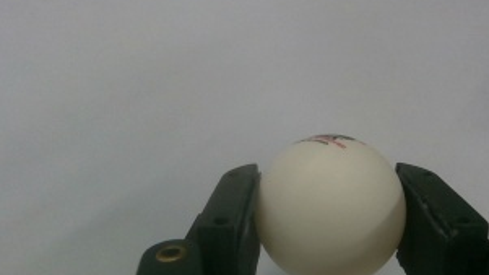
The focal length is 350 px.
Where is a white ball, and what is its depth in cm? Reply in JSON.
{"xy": [328, 215], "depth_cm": 7.0}
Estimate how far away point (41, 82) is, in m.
0.17
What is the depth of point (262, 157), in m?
0.18
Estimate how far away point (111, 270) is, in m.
0.14
